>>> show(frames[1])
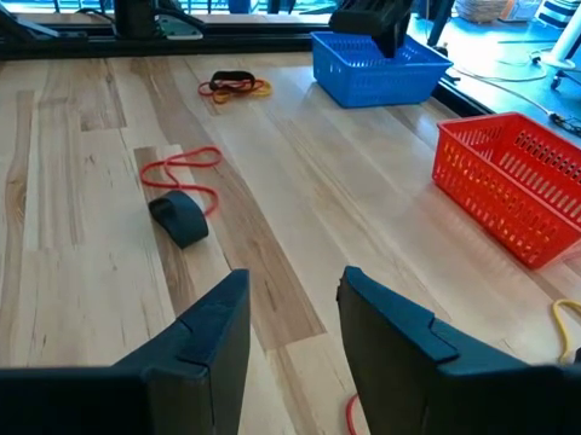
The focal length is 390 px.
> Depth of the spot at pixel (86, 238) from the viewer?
27.2 centimetres
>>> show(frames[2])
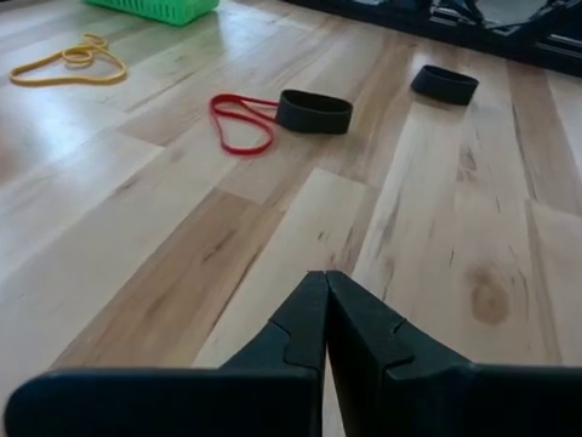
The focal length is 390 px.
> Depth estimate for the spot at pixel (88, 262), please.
17.1 centimetres
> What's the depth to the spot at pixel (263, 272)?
18.1 centimetres
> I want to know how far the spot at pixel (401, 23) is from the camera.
49.5 centimetres
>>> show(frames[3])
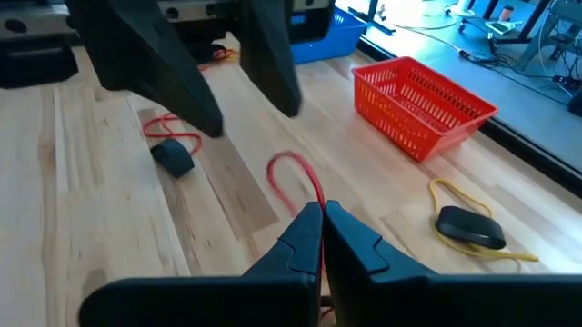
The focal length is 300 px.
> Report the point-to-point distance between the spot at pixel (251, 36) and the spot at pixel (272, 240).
17.7 centimetres
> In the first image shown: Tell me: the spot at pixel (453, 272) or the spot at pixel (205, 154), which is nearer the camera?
the spot at pixel (453, 272)
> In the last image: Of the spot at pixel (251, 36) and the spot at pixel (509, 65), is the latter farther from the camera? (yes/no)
yes
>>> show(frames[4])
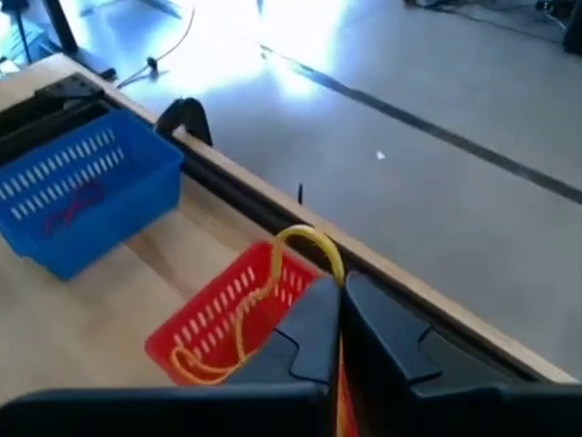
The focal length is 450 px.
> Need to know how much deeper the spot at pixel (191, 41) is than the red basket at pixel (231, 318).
220.1 centimetres
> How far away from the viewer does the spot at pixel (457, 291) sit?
139.7 centimetres
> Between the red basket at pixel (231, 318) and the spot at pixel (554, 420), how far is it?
31.0 centimetres
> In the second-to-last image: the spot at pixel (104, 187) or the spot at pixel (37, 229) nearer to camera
the spot at pixel (37, 229)
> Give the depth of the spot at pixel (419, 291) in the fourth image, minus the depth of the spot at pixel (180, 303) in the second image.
18.4 centimetres
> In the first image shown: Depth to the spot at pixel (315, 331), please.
24.8 centimetres
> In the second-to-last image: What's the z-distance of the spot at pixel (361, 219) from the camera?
28.8 centimetres
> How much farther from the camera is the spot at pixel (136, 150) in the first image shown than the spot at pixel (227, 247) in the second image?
17.0 centimetres
